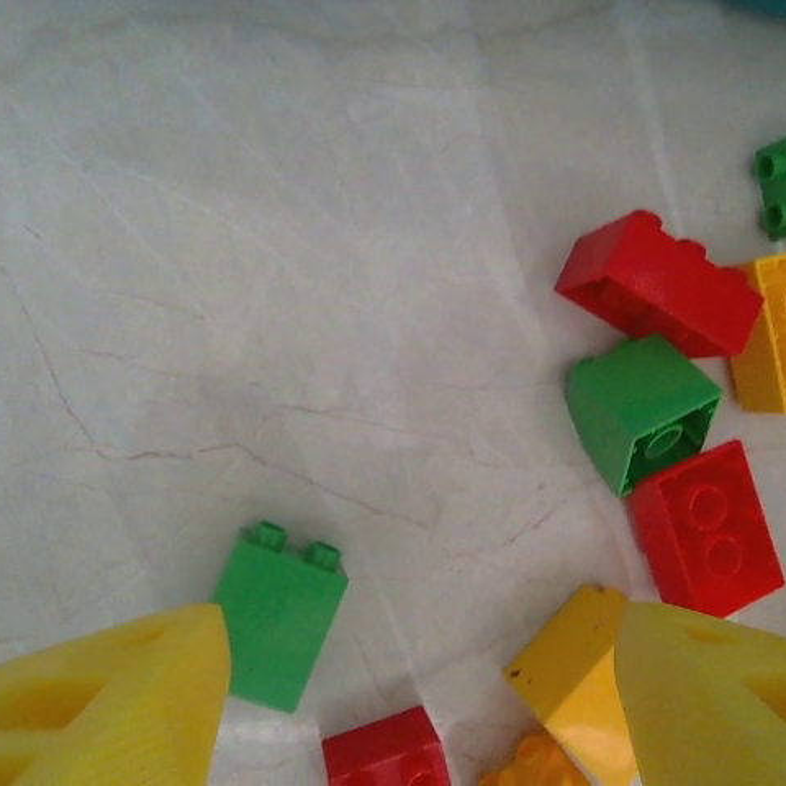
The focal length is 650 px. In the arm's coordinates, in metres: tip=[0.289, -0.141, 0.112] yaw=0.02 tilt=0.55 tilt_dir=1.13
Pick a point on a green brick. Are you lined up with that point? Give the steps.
Green brick: at (282, 611)
Where the gripper would land: (332, 529)
Error right in the picture ≈ -0.014 m
Error up in the picture ≈ -0.018 m
Picture right, in the arm's axes = (cos(yaw), sin(yaw)) = (cos(0.02), sin(0.02)) = (1.000, 0.020)
Picture up, in the arm's axes = (-sin(yaw), cos(yaw)) = (-0.020, 1.000)
Move = error right * picture right + error up * picture up = -0.014 * (1.000, 0.020) + (-0.018) * (-0.020, 1.000) = (-0.014, -0.018) m
New position = tip + move = (0.289, -0.141) + (-0.014, -0.018) = (0.275, -0.159) m
Distance to move = sqrt((-0.014)^2 + (-0.018)^2) = 0.023 m
Lined up (within 0.02 m)? 0.023 >= 0.02, so no
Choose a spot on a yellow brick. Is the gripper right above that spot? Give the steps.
Yellow brick: at (577, 668)
Where the gripper would land: (332, 529)
Error right in the picture ≈ 0.064 m
Error up in the picture ≈ -0.038 m
Picture right, in the arm's axes = (cos(yaw), sin(yaw)) = (cos(0.02), sin(0.02)) = (1.000, 0.020)
Picture up, in the arm's axes = (-sin(yaw), cos(yaw)) = (-0.020, 1.000)
Move = error right * picture right + error up * picture up = 0.064 * (1.000, 0.020) + (-0.038) * (-0.020, 1.000) = (0.065, -0.037) m
New position = tip + move = (0.289, -0.141) + (0.065, -0.037) = (0.354, -0.178) m
Distance to move = sqrt(0.065^2 + (-0.037)^2) = 0.075 m
Lined up (within 0.02 m)? 0.075 >= 0.02, so no
